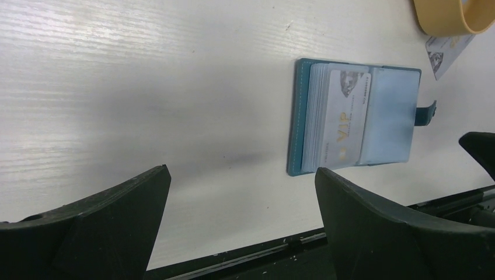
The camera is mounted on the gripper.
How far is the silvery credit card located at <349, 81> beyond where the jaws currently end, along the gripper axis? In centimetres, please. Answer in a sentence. Measured along the approach axis, the fingertips are short of the silvery credit card located at <349, 81> by 10.1 cm.
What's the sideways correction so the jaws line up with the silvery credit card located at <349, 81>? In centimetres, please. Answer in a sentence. Laterally, the silvery credit card located at <349, 81> lies away from the gripper tips by 9.0 cm right.
